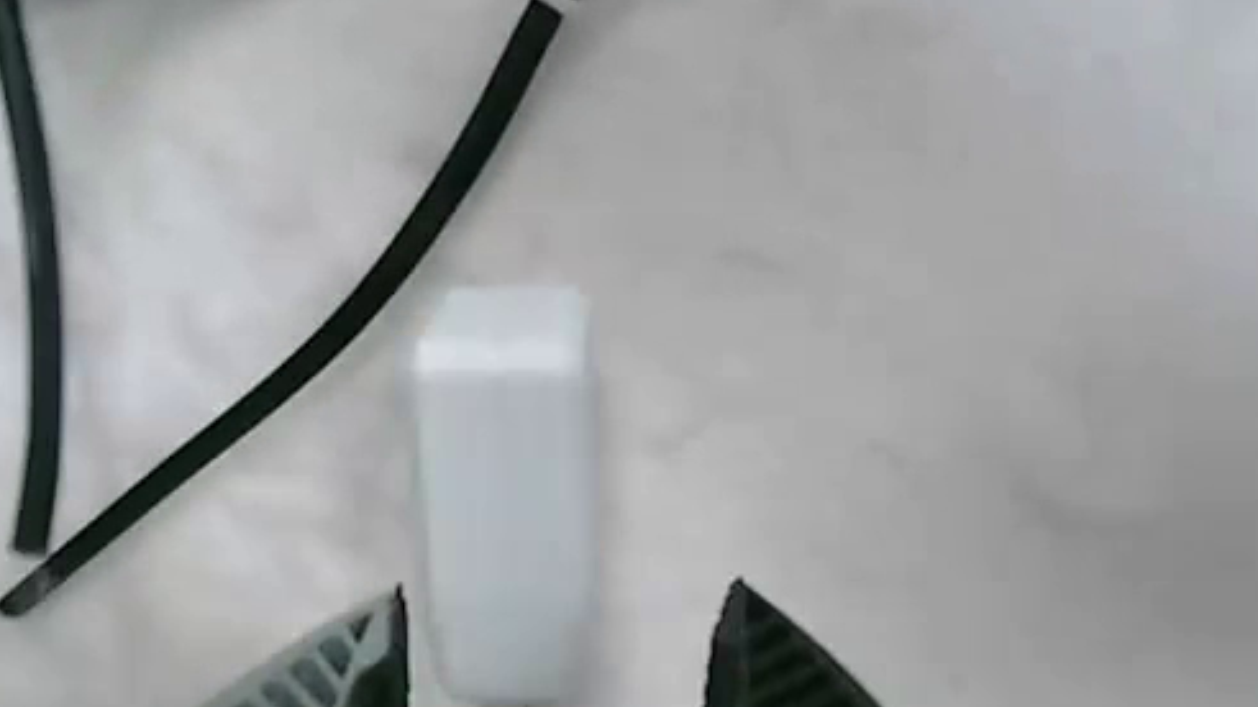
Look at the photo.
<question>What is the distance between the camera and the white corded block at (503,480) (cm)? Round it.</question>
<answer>15cm or so.</answer>
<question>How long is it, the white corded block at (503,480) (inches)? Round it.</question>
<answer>I'd say 2in.</answer>
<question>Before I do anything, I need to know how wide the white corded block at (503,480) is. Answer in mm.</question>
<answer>23mm wide.</answer>
